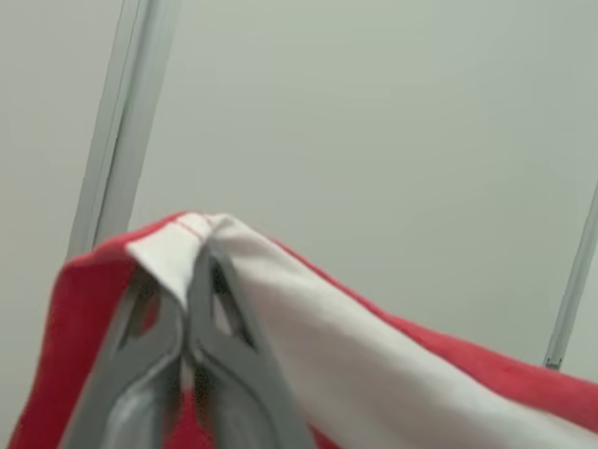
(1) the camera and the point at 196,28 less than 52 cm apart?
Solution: No
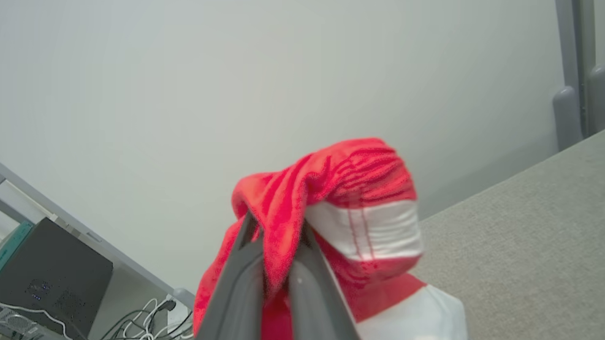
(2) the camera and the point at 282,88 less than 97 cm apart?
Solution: Yes
